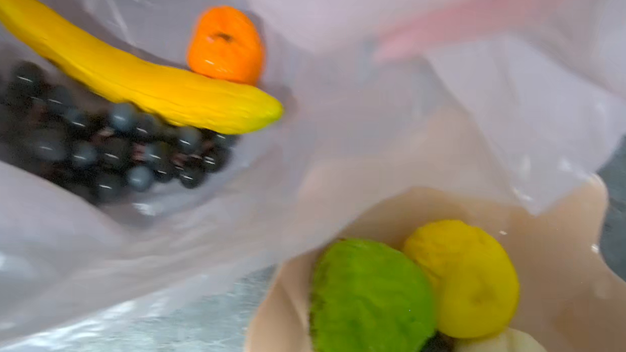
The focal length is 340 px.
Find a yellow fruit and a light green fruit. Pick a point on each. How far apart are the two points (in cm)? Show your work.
Yellow fruit: at (221, 106), depth: about 21.2 cm
Light green fruit: at (373, 304), depth: about 16.7 cm
Gap across the image: about 13.5 cm
Depth gap = 21.2 - 16.7 = 4.5 cm
Distance = sqrt(gap across the image^2 + depth gap^2) = sqrt(13.5^2 + 4.5^2) = 14.2 cm
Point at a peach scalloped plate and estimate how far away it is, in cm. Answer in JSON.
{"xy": [602, 331], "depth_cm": 22.4}
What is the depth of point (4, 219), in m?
0.17
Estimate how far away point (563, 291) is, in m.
0.24
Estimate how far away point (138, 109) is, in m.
0.23
